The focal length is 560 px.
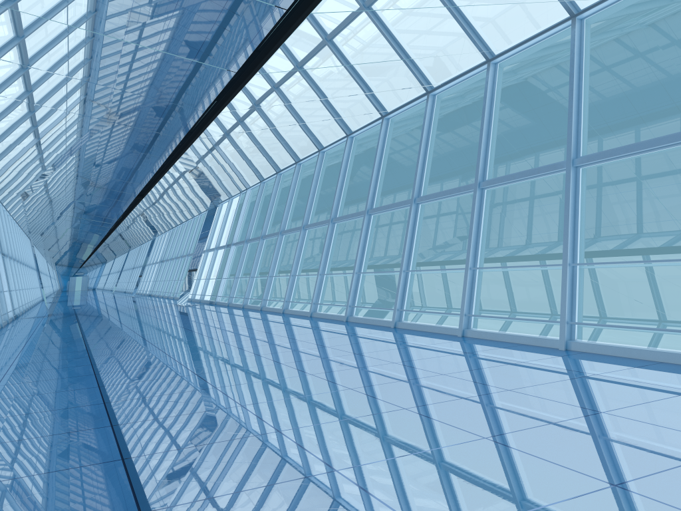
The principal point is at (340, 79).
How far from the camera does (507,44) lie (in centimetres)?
926

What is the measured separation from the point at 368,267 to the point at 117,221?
15690 mm

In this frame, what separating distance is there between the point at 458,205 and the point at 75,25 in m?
39.8

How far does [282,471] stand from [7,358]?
7.80 m

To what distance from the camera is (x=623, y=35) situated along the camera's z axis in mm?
56625

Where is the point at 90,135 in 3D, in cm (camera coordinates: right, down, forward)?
(-507, 112, 1142)

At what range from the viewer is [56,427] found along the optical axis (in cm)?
433

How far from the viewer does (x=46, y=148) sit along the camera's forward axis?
42.8 ft

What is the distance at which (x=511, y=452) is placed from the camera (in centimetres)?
320

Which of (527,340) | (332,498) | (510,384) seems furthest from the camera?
(527,340)

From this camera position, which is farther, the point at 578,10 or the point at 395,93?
the point at 395,93

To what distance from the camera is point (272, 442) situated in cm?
364

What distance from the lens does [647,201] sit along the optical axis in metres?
51.9

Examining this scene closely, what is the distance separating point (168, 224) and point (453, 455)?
113ft

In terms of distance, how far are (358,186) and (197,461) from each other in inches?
1373

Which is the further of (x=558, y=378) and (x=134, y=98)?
(x=134, y=98)

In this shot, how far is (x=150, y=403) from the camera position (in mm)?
4984

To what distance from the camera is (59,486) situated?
3.06 m

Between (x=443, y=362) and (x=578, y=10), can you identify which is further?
(x=578, y=10)

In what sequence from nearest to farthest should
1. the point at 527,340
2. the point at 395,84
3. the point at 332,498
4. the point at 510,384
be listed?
the point at 332,498 → the point at 510,384 → the point at 527,340 → the point at 395,84

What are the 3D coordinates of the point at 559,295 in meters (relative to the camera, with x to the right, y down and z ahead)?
(17.84, 17.51, 45.85)

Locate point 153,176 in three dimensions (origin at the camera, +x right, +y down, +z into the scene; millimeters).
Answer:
(-5060, 2612, 15219)

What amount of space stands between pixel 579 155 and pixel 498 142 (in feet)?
139
